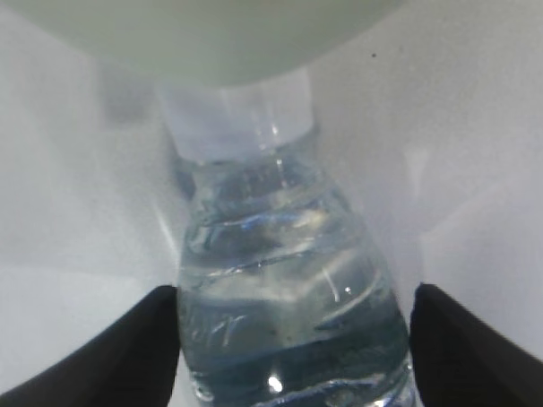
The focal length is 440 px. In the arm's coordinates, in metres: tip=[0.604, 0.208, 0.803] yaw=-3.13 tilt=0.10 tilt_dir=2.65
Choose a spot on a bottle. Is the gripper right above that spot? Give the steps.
Bottle: at (275, 255)
Going straight down, the gripper lands at: (287, 261)
Error right in the image ≈ -0.005 m
Error up in the image ≈ 0.010 m
Image right, in the arm's axes = (cos(yaw), sin(yaw)) = (cos(-3.13), sin(-3.13)) = (-1.000, -0.012)
Image up, in the arm's axes = (-sin(yaw), cos(yaw)) = (0.012, -1.000)
Move = error right × image right + error up × image up = -0.005 × (-1.000, -0.012) + 0.010 × (0.012, -1.000) = (0.005, -0.010) m
Target = tip + move = (0.604, 0.208) + (0.005, -0.010) = (0.609, 0.198) m
Distance to move = √(0.005² + (-0.010)²) = 0.011 m
Lined up (within 0.02 m)? 0.011 < 0.02, so yes
